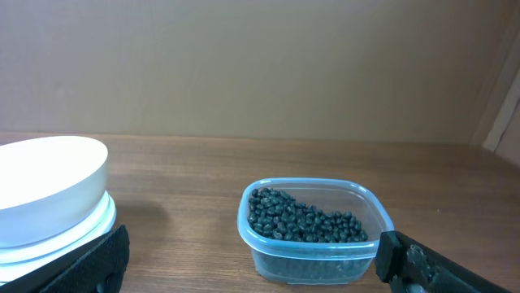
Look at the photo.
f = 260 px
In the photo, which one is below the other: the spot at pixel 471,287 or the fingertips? the spot at pixel 471,287
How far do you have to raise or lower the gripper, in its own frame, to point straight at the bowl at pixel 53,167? 10.7 cm down
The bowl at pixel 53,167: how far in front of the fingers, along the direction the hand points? 24.5 cm
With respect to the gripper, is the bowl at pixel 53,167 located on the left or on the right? left
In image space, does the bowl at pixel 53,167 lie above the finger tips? yes
